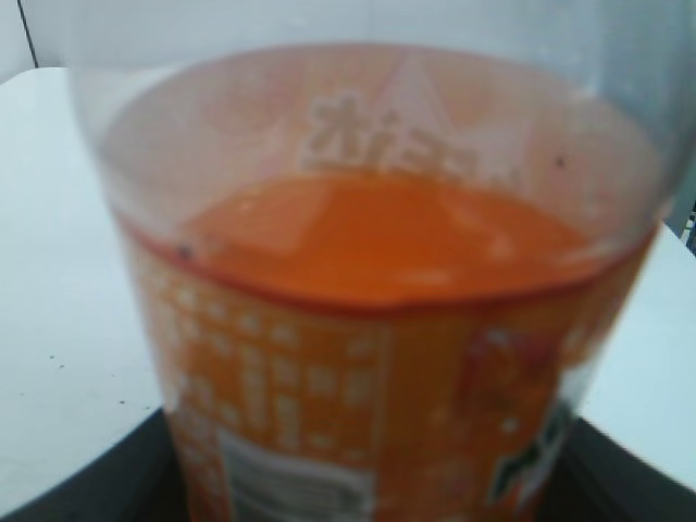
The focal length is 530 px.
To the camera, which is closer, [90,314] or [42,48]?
[90,314]

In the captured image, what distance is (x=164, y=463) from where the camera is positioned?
8.1 centimetres

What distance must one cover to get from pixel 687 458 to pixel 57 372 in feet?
0.867

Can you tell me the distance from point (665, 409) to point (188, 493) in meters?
0.217

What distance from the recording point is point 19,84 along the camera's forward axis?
53.9 centimetres

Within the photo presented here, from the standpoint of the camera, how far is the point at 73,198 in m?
0.360

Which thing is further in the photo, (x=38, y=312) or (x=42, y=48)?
(x=42, y=48)

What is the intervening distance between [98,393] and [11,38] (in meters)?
0.513

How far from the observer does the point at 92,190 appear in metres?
0.369

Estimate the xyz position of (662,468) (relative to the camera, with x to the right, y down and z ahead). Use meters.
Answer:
(0.120, 0.086, 0.206)

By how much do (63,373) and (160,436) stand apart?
178mm

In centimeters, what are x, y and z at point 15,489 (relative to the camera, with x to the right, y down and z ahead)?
(-11.9, 8.8, 19.2)

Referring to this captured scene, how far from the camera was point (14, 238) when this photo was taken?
0.319 m

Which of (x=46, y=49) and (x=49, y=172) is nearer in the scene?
(x=49, y=172)

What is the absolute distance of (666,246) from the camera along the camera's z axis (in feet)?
1.094

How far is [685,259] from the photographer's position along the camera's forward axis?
32.3 centimetres

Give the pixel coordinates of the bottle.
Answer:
(381, 327)

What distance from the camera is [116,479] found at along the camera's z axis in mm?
76
